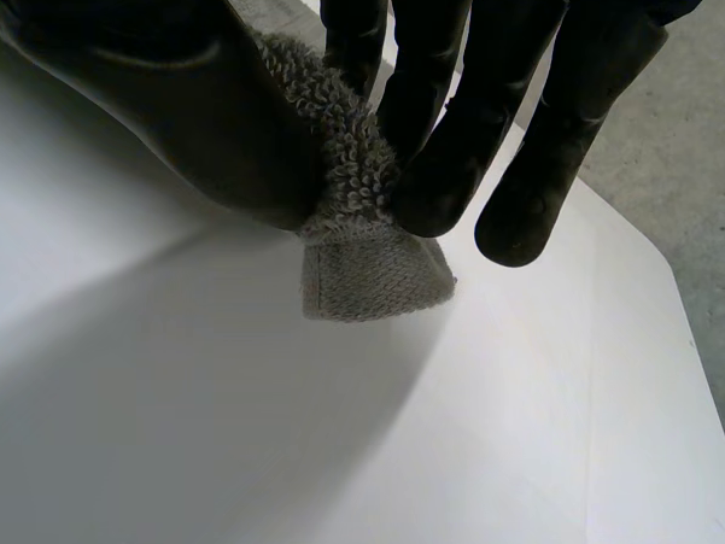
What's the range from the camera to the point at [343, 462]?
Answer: 14.4 cm
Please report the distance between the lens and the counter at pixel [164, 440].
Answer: 12.1 cm
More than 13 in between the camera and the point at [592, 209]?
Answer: yes
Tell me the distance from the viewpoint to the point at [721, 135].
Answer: 55.4 cm
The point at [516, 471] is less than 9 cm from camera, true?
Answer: no
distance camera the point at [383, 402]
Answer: 16.7 cm
